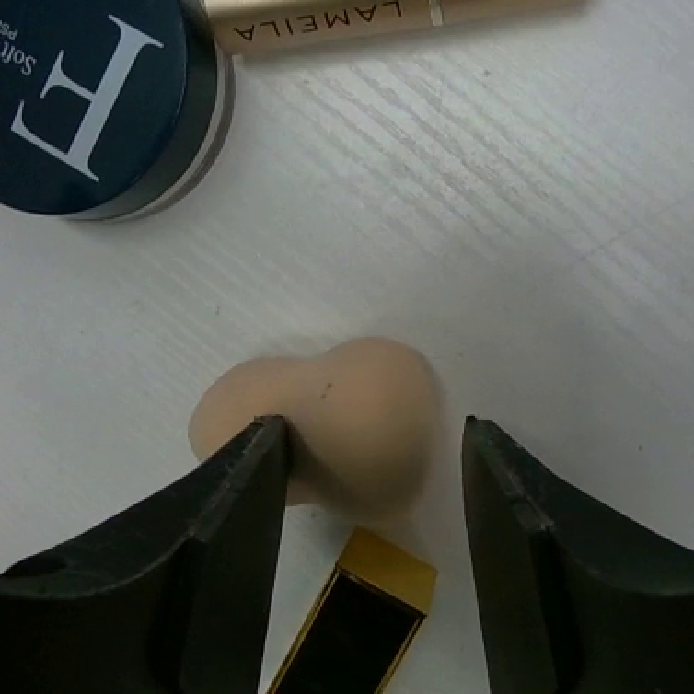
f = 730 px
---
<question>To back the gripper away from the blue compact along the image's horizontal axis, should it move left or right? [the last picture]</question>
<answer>Right.</answer>
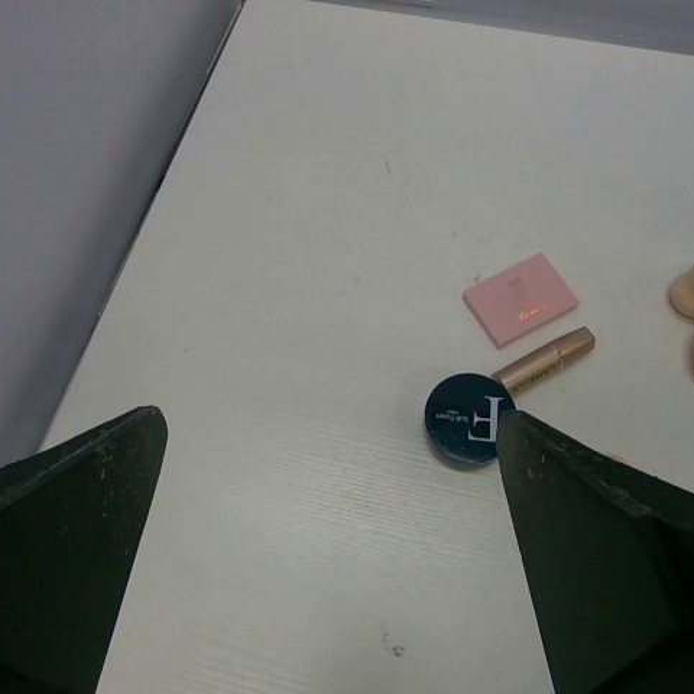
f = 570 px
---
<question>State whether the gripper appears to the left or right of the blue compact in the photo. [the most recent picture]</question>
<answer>Left.</answer>
